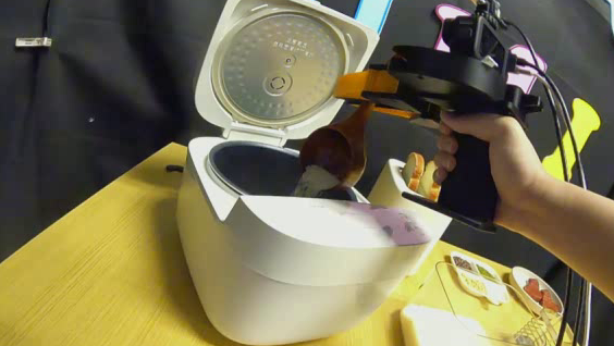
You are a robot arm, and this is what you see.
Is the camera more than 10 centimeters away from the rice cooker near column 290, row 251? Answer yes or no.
Yes
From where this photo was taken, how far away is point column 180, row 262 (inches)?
~16.8 inches
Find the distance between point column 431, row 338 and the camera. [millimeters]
~416 millimeters
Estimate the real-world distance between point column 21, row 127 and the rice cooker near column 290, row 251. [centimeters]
~80.8 centimeters
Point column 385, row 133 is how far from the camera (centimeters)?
~83.7 centimeters
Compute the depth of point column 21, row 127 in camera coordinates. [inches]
~25.3 inches
